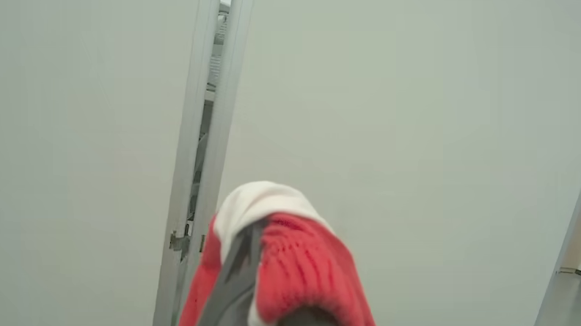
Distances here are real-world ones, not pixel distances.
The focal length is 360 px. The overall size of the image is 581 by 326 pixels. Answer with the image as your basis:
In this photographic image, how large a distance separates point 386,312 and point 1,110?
2.737ft

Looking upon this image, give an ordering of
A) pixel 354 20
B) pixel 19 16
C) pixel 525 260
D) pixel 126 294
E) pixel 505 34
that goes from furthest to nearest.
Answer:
pixel 525 260, pixel 505 34, pixel 354 20, pixel 126 294, pixel 19 16

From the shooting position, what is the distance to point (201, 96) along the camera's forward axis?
2.029ft

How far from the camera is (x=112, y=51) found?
0.558m

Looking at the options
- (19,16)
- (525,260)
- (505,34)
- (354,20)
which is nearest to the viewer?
(19,16)

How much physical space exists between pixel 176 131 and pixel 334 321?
57.9 cm

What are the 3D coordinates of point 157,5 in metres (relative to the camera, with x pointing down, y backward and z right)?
(-0.249, -0.575, -0.210)

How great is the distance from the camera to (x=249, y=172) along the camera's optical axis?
65.9 cm

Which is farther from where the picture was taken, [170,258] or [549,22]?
[549,22]

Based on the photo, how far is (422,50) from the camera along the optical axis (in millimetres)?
754

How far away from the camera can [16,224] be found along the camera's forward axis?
0.528 metres

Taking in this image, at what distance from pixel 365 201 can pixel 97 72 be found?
545mm

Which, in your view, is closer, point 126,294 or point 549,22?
point 126,294

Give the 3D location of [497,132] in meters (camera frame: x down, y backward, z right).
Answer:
(-0.063, -0.847, 0.455)

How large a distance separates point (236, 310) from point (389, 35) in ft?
2.410

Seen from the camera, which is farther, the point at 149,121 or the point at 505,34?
the point at 505,34

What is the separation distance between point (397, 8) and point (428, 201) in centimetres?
39.4

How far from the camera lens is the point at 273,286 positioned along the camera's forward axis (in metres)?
0.072

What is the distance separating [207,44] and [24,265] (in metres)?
0.479

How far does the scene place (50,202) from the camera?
54.4cm

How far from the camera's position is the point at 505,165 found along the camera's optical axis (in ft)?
2.850

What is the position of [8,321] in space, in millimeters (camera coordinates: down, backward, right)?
(267, -535, -478)

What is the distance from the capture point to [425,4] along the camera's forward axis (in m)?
0.744
